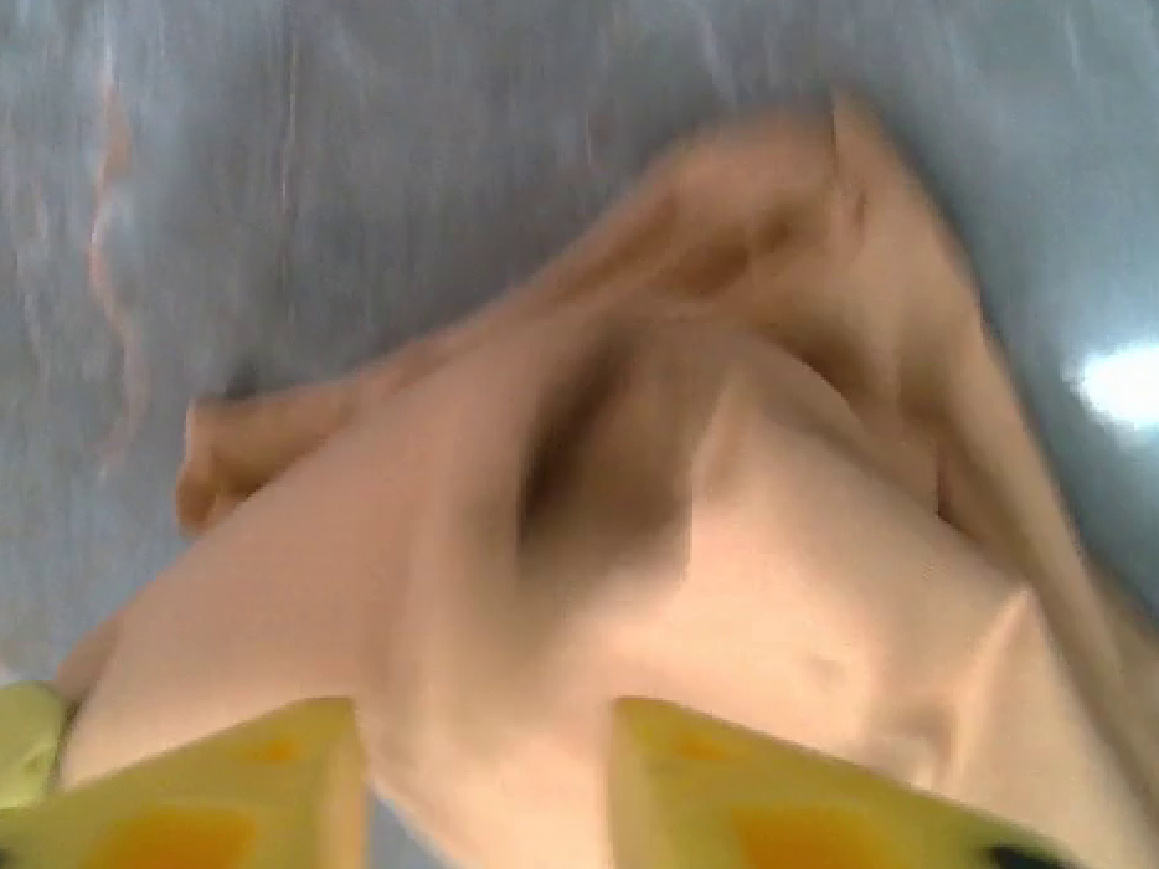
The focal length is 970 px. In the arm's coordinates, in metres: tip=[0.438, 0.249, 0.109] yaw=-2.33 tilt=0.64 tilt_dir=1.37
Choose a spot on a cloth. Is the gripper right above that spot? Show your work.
Cloth: at (725, 470)
Going straight down, the gripper lands at: (758, 319)
Error right in the picture ≈ 0.005 m, ignoring height (the point only appears left of the landing spot because of the viewpoint)
Error up in the picture ≈ -0.014 m
Picture right, in the arm's axes = (cos(yaw), sin(yaw)) = (cos(-2.33), sin(-2.33)) = (-0.688, -0.725)
Picture up, in the arm's axes = (-sin(yaw), cos(yaw)) = (0.725, -0.688)
Move = error right × picture right + error up × picture up = 0.005 × (-0.688, -0.725) + (-0.014) × (0.725, -0.688) = (-0.014, 0.006) m
New position = tip + move = (0.438, 0.249) + (-0.014, 0.006) = (0.424, 0.255) m
Length of the move = √((-0.014)² + 0.006²) = 0.015 m
Lined up (within 0.02 m)? 0.015 < 0.02, so yes
